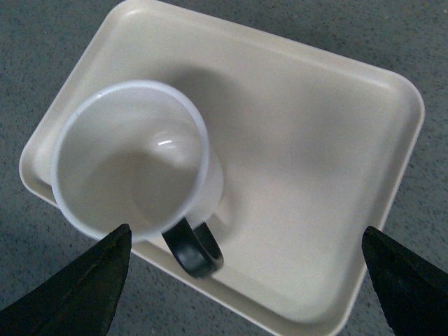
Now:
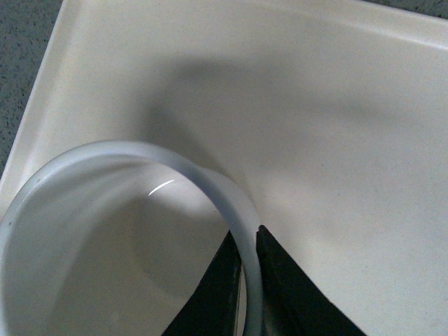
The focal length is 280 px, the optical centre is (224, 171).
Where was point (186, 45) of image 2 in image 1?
[184, 56]
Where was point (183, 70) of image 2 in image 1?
[180, 72]
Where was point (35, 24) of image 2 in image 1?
[80, 36]
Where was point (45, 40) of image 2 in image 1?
[85, 47]
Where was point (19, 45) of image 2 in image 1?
[65, 48]
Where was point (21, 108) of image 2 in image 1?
[58, 89]
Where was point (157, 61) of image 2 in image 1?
[163, 65]
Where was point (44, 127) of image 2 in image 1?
[73, 103]
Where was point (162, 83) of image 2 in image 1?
[164, 79]
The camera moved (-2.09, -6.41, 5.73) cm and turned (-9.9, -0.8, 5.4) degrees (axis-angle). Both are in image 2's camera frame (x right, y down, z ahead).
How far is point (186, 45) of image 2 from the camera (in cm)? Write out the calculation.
Match in image 1: (184, 56)
Lens distortion: small
Corrected for the turn = (184, 56) rotated by (9.9, 0.8, -5.4) degrees = (170, 0)
Disparity in y = 0 − 45 = -45 px
Pixels from centre = 0 − 171 = -171 px
Depth = (focal length × move down − pixels from centre × move ahead) ÷ disparity = (280 × (-6.41) − (-171) × 5.73) ÷ (-45) = (-1794.8 − (-979.83)) ÷ (-45) = -814.97 ÷ (-45) = 18.1 cm
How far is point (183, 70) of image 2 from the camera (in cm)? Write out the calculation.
Match in image 1: (180, 72)
Lens distortion: small
Corrected for the turn = (180, 72) rotated by (9.9, 0.8, -5.4) degrees = (168, 19)
Disparity in y = 19 − 70 = -51 px
Pixels from centre = 19 − 171 = -152 px
Depth = (focal length × move down − pixels from centre × move ahead) ÷ disparity = (280 × (-6.41) − (-152) × 5.73) ÷ (-51) = (-1794.8 − (-870.96)) ÷ (-51) = -923.84 ÷ (-51) = 18.1 cm
